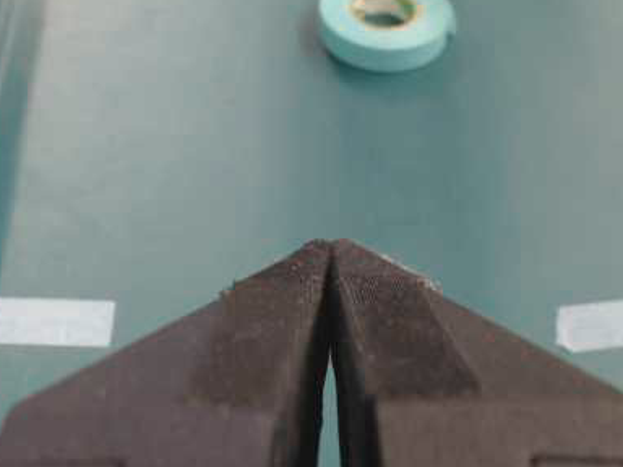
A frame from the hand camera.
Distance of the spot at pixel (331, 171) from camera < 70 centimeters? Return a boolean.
True
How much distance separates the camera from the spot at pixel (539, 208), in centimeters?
About 36 centimeters
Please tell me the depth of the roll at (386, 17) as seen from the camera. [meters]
About 0.42 meters
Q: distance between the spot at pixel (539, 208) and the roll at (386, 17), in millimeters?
About 112 millimeters
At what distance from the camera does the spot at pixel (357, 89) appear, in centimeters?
About 39 centimeters
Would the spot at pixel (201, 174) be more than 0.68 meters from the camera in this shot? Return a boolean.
False
